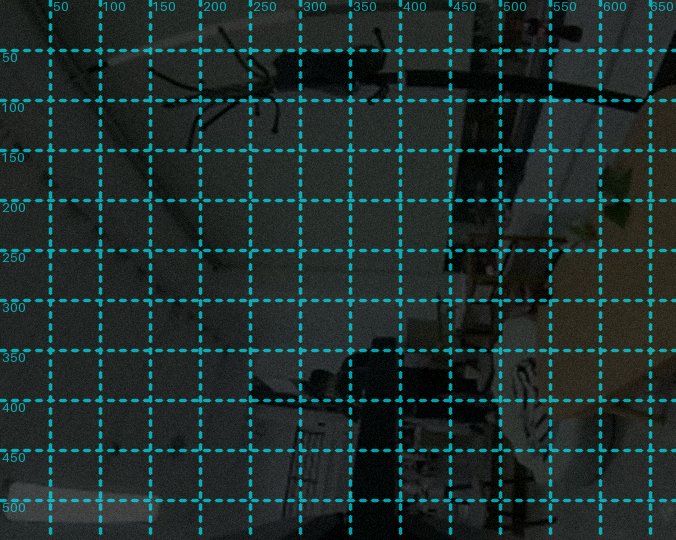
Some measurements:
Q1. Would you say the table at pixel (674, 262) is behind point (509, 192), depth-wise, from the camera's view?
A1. No.

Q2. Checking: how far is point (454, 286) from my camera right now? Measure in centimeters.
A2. I'd say 247 cm.

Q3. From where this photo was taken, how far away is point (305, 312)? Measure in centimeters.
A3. 295 cm.

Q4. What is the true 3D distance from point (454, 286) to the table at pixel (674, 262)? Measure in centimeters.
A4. About 202 cm.

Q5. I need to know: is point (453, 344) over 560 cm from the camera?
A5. No.

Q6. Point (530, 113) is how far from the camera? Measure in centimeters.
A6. Roughly 154 cm from the viewpoint.

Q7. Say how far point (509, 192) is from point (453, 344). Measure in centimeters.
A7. I get 120 cm.

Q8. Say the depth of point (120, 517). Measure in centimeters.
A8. 164 cm, roughly.

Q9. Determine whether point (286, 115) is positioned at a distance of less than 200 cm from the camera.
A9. Yes.

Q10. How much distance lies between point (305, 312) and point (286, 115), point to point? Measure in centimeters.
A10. Straight line: 166 cm.

